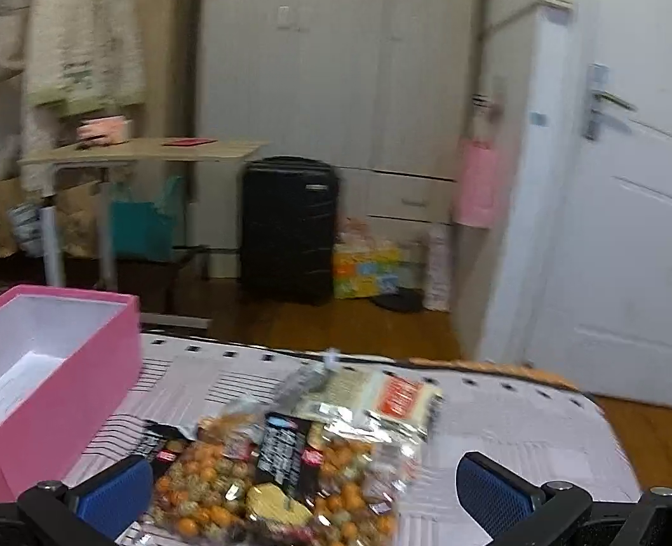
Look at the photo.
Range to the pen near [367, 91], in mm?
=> Can't see any pen
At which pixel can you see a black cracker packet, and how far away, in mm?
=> [279, 451], 378 millimeters
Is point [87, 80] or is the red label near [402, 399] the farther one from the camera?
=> Point [87, 80]
